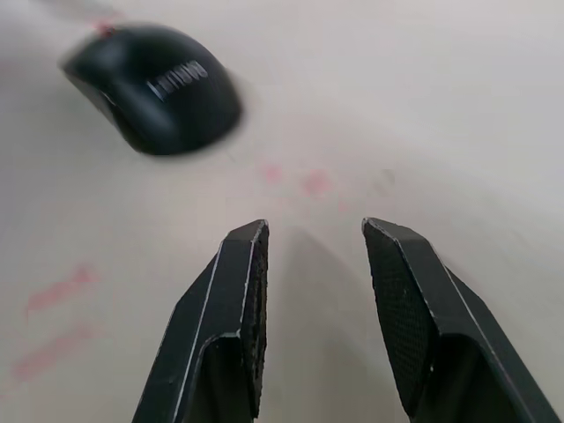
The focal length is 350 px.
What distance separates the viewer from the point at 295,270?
4.36 inches

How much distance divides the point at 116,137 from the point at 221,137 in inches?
2.09

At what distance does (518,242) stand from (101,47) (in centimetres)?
19.9

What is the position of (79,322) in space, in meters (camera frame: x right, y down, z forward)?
(-0.065, 0.038, 0.111)

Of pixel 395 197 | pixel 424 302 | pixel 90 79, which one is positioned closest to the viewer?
pixel 424 302

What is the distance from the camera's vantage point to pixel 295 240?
124 millimetres

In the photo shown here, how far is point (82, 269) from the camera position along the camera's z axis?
123 mm

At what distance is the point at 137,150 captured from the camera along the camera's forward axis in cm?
16.4

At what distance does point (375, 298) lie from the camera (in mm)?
87

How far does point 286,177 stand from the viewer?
14.7 cm

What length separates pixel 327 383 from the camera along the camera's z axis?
64mm

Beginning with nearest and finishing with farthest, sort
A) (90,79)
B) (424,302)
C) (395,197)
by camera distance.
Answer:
(424,302) < (395,197) < (90,79)

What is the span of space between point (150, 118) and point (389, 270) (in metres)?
0.13

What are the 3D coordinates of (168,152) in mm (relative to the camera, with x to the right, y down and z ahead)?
(-52, -25, 161)

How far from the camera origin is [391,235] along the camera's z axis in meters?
0.08

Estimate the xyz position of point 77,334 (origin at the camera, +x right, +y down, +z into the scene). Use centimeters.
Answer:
(-6.4, 4.0, 10.8)

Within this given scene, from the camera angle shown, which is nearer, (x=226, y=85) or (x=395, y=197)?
(x=395, y=197)

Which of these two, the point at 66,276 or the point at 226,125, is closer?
the point at 66,276

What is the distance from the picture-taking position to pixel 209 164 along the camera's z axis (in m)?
0.16

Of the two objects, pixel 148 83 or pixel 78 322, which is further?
pixel 148 83

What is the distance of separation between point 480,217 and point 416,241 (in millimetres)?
68

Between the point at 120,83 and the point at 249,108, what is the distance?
6.2cm
